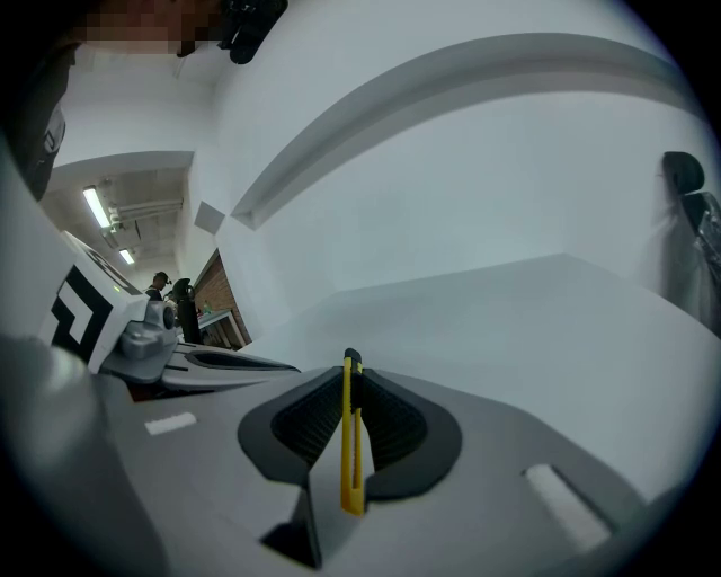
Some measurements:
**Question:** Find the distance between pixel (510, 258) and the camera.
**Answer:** approx. 0.459 m

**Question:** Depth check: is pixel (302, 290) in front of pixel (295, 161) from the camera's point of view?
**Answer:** no

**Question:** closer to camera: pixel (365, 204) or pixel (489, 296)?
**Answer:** pixel (489, 296)

